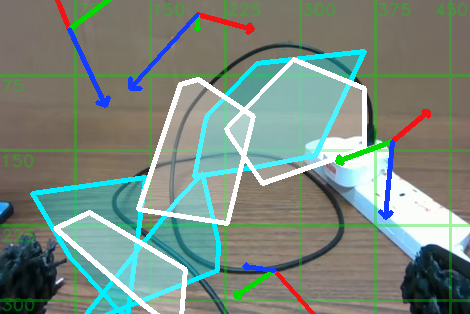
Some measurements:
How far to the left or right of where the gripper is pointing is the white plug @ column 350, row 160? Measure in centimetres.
11.5 cm right.
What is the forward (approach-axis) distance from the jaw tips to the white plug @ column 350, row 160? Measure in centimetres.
Approx. 26.5 cm.
